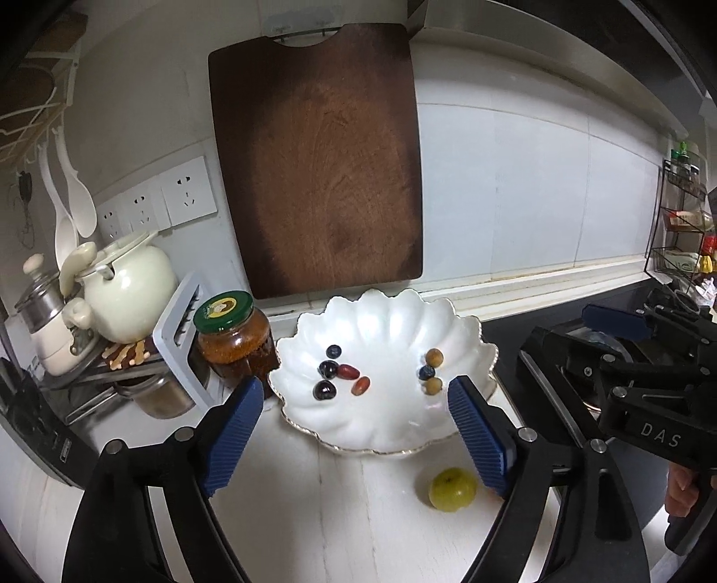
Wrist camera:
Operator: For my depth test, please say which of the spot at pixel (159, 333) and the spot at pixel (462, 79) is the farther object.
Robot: The spot at pixel (462, 79).
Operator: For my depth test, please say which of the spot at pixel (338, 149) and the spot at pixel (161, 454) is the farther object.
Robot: The spot at pixel (338, 149).
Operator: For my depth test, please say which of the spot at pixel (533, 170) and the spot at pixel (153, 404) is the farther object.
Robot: The spot at pixel (533, 170).
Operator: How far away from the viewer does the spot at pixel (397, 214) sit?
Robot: About 364 mm.
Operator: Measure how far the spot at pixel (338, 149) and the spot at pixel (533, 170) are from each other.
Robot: About 339 mm.
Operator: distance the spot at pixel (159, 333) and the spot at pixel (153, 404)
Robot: About 161 mm.
